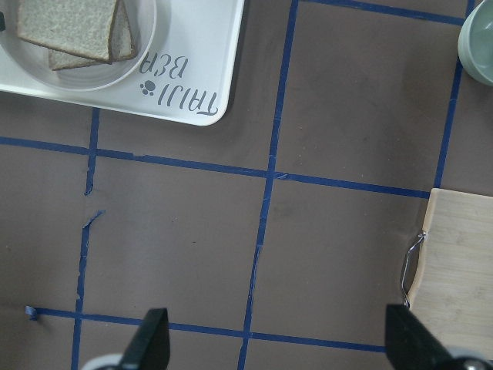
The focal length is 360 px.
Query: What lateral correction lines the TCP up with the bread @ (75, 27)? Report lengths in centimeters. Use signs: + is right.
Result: -22.3
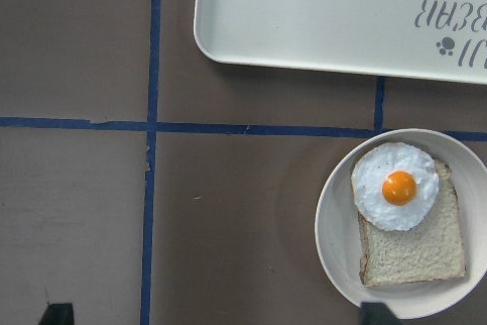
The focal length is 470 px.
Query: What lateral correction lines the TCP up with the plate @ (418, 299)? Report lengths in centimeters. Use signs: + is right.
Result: +24.8
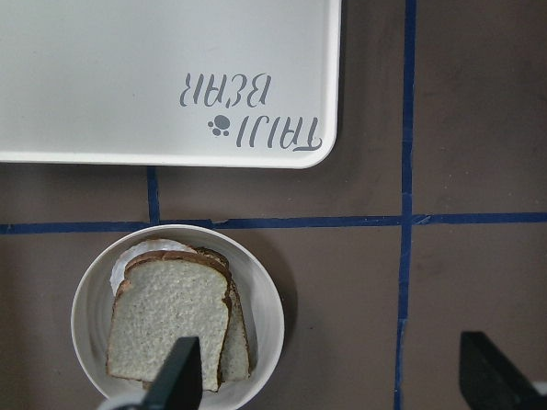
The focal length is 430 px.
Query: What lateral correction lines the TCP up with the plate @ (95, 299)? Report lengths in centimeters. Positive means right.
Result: -21.2
